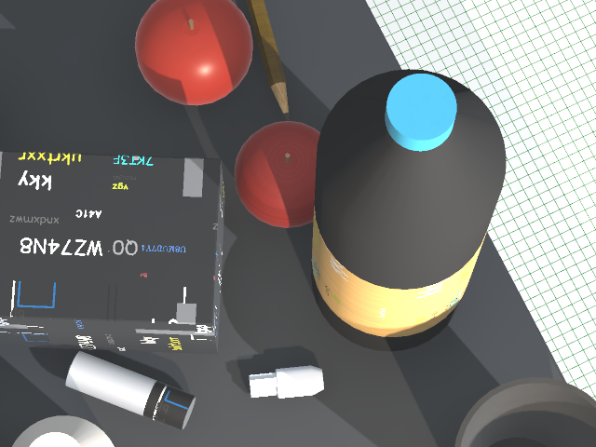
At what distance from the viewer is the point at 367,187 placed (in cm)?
93.9

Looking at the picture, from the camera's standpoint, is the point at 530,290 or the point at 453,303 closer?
the point at 453,303

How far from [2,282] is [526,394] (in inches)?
11.12

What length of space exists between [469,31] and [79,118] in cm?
98.4

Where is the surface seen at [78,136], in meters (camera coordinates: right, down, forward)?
(-0.127, -0.050, 1.215)

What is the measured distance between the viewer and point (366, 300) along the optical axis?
1072 millimetres

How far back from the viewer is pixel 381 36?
123.2 centimetres

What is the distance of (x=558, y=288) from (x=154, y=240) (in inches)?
40.03

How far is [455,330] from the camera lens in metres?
1.187

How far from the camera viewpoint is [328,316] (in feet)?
3.849

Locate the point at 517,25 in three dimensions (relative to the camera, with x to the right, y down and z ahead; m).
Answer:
(0.224, -0.202, 2.146)

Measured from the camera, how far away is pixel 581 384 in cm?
205.1

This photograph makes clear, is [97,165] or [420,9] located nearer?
[97,165]

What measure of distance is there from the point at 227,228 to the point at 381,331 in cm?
12.3

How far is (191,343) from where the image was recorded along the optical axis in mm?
1154

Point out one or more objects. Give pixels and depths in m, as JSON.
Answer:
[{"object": "battery", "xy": [130, 390], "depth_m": 1.156}]

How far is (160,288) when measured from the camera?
3.642 feet

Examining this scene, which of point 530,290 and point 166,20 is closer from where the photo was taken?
point 166,20
